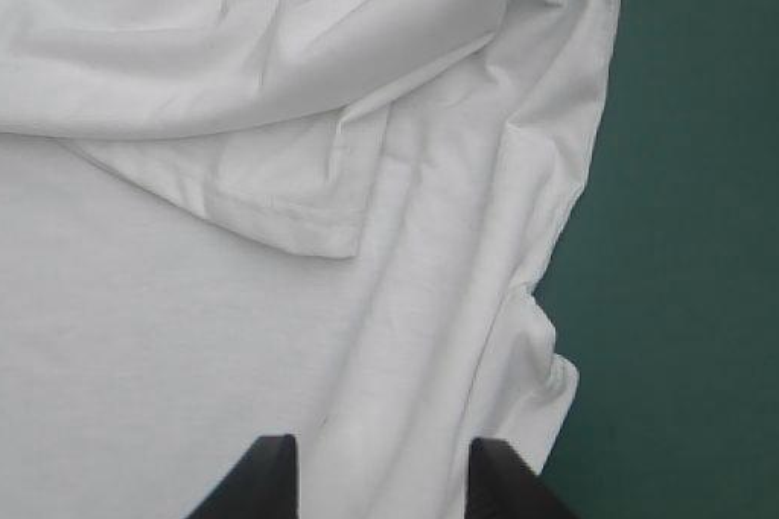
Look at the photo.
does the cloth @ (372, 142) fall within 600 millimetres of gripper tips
yes
